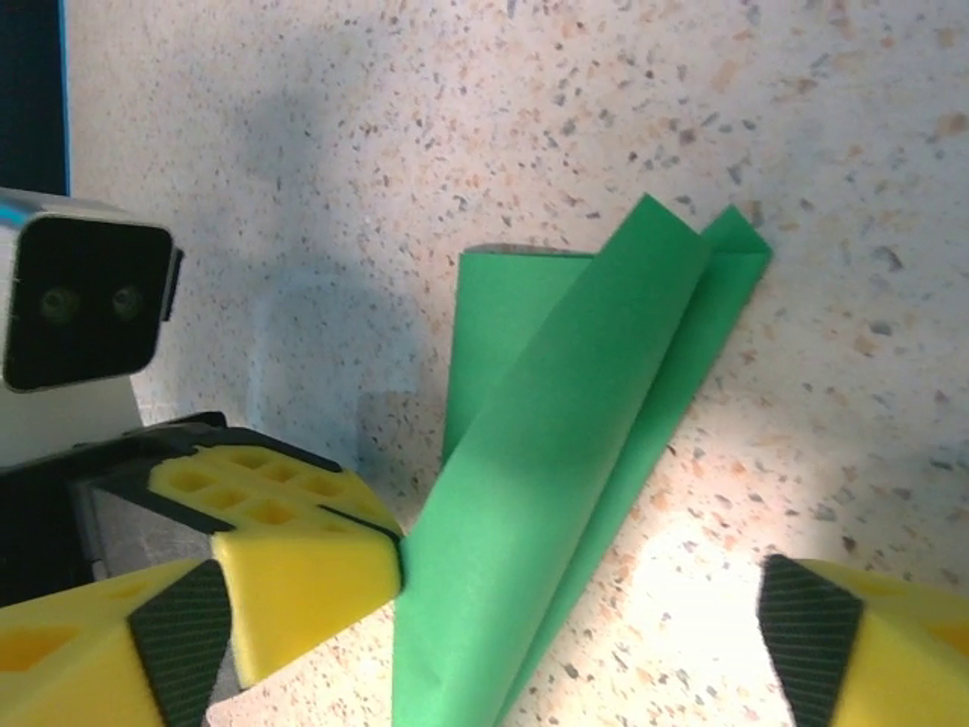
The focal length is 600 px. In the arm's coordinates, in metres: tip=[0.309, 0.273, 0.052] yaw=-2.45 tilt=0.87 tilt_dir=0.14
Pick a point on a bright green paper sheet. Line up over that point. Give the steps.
Bright green paper sheet: at (583, 355)
Where the gripper would land: (643, 526)
Gap right in the picture ≈ 0.002 m
Gap up in the picture ≈ 0.036 m
Picture right, in the arm's axes = (cos(yaw), sin(yaw)) = (cos(-2.45), sin(-2.45)) = (-0.770, -0.638)
Picture up, in the arm's axes = (-sin(yaw), cos(yaw)) = (0.638, -0.770)
Move = gap right · picture right + gap up · picture up = 0.002 · (-0.770, -0.638) + 0.036 · (0.638, -0.770) = (0.021, -0.029) m
Goal = tip + move = (0.309, 0.273) + (0.021, -0.029) = (0.330, 0.244) m
Length of the move = √(0.021² + (-0.029)²) = 0.036 m
Lined up already (within 0.02 m)? 0.036 ≥ 0.02, so no
